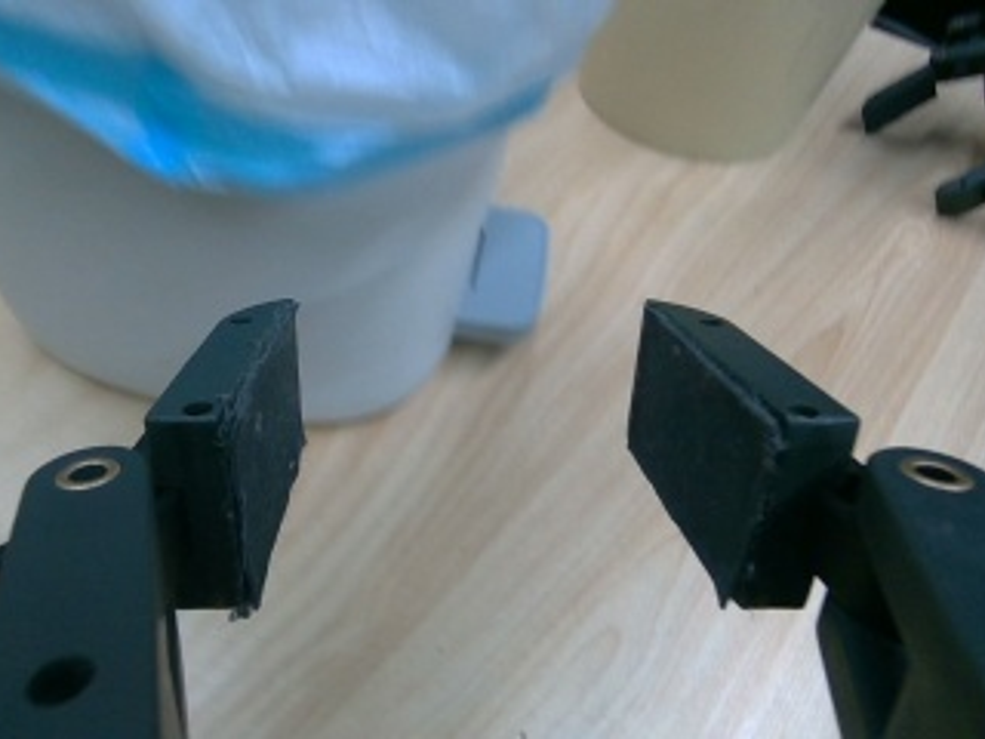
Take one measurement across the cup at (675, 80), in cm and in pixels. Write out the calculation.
Actual size ≈ 13.1 cm
Endpoints: (580, 80), (826, 80)
Apparent size = 826 - 580 = 246 px
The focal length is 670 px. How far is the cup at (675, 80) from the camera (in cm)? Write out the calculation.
Depth = focal length · actual size / apparent size = 670 · 13.1 / 246 = 35.7 cm
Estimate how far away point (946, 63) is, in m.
0.384
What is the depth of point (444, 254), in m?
0.201
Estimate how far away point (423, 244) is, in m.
0.187
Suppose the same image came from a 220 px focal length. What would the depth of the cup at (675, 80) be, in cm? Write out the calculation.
Depth = focal length · actual size / apparent size = 220 · 13.1 / 246 = 11.7 cm
